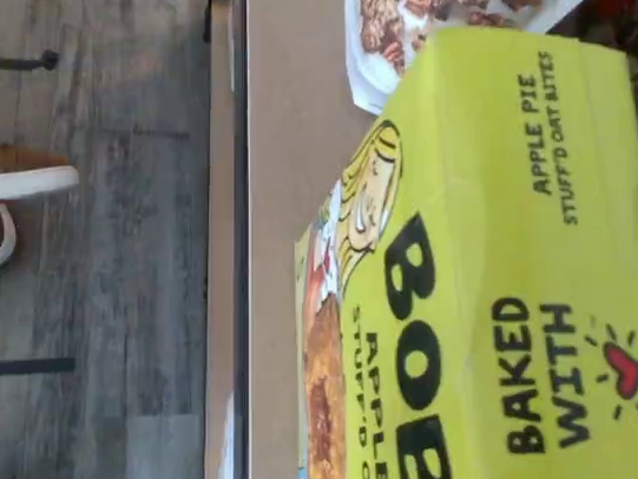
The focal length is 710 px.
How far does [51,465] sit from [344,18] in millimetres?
771

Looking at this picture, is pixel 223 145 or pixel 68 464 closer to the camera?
pixel 68 464

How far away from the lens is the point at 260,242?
0.297 meters

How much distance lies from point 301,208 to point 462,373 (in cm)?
17.9

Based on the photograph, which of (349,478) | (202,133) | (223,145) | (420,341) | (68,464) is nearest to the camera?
(420,341)

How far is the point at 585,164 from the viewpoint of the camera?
0.151 meters

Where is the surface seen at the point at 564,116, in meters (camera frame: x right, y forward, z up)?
(0.053, 0.155, 0.027)

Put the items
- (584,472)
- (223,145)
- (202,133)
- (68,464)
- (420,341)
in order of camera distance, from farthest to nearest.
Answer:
(202,133), (223,145), (68,464), (420,341), (584,472)

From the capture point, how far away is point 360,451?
0.603 ft

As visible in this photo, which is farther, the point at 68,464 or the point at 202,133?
the point at 202,133

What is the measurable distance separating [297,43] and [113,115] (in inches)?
32.25

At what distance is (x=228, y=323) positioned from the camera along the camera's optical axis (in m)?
0.936

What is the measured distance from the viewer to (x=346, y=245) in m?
0.211

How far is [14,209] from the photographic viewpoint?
1.010 metres

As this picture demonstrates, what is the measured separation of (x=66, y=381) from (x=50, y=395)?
0.026 m

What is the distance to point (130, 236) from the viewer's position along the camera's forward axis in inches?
40.39

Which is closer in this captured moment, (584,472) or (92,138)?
(584,472)

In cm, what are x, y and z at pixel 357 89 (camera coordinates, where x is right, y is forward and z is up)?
(1.7, 31.8, 6.7)

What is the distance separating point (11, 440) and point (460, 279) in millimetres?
908

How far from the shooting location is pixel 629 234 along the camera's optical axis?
147 mm

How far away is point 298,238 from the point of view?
0.300m

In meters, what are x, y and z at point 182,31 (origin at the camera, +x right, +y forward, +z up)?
(-0.220, 1.159, 0.334)

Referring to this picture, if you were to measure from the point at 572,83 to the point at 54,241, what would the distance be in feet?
3.110
